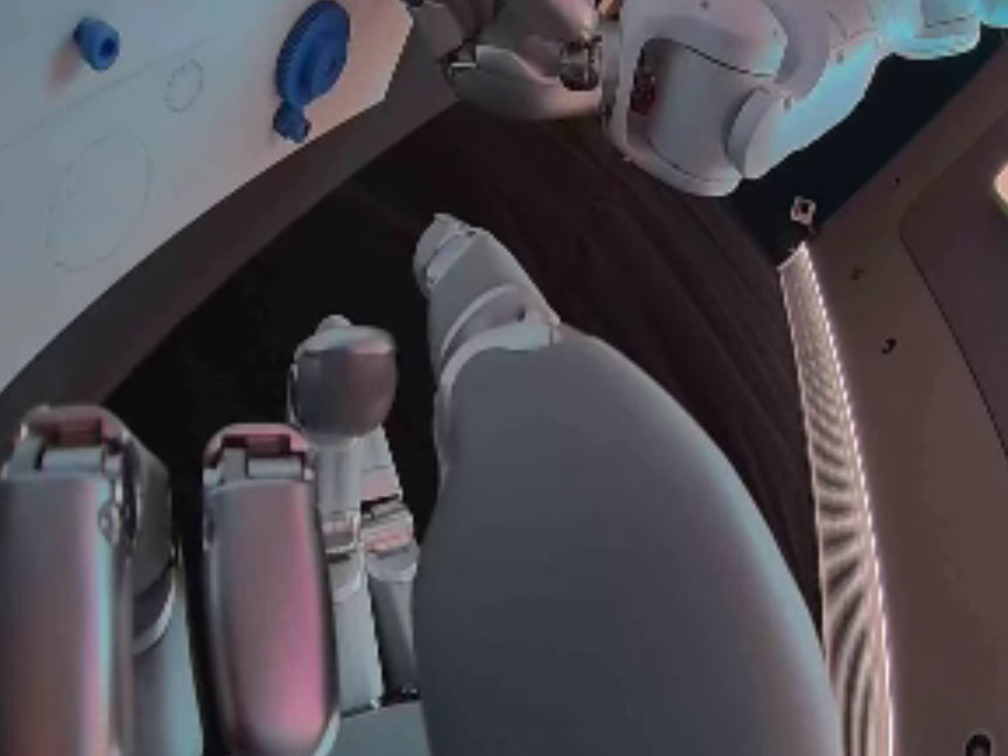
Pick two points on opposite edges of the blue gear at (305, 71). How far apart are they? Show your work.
Physical size ≈ 7.5 cm
Edge pixels: (277, 128), (338, 6)
Size in the image = √((338 - 277)² + (128 - 6)²) = 136 px
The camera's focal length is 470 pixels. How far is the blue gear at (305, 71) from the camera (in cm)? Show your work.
Distance = focal length · physical size / size in the image = 470 · 7.5 / 136 = 25.9 cm
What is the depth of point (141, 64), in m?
0.15
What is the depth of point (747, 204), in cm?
229.3
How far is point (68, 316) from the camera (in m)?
0.20
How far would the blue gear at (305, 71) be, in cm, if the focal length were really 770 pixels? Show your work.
Distance = focal length · physical size / size in the image = 770 · 7.5 / 136 = 42.5 cm
